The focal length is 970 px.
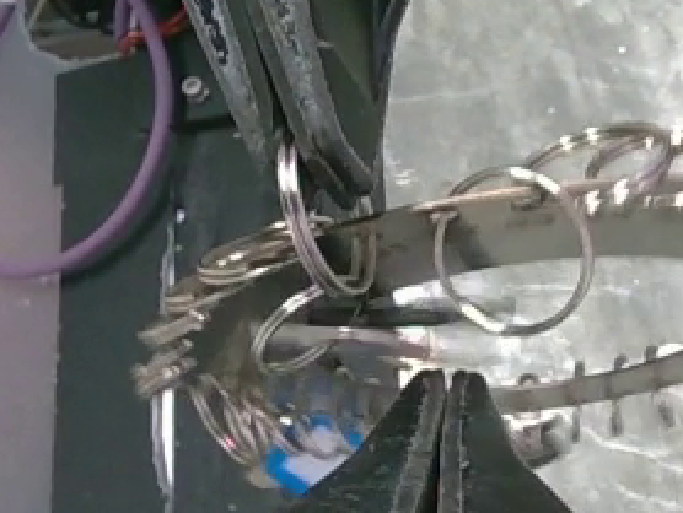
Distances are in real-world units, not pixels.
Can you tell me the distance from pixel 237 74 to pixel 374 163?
0.020 m

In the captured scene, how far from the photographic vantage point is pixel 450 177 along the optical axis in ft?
1.440

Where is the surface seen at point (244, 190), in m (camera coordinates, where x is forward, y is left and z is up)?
(0.466, 0.044, 0.031)

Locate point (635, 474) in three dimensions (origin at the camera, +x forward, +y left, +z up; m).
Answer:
(0.366, -0.115, -0.086)

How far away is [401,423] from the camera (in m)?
0.119

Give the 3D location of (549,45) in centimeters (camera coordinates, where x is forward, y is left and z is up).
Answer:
(45.0, -9.9, 10.0)

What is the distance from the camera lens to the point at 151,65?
50.1 centimetres

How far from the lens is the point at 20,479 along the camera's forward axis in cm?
44.2

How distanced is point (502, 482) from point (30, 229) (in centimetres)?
42.9

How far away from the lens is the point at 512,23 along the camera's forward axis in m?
0.460

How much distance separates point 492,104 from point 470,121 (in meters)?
0.013

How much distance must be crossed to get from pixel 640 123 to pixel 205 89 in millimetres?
208

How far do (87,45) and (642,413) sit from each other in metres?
0.337

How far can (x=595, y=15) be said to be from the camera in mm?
449

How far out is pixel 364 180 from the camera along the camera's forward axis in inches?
4.88

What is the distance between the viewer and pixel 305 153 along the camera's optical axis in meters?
0.121

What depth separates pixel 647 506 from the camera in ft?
1.183
